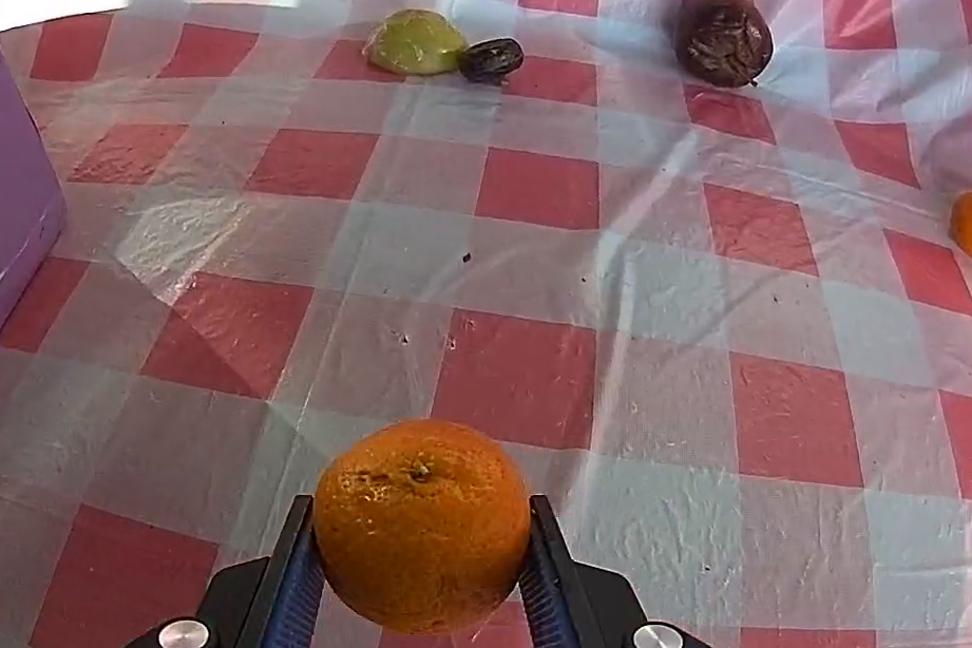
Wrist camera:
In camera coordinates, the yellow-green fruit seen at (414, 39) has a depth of 14in.
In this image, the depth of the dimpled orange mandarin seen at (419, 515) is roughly 4in.
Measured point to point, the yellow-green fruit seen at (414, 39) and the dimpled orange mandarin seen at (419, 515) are 13in apart.
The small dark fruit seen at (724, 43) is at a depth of 13in.
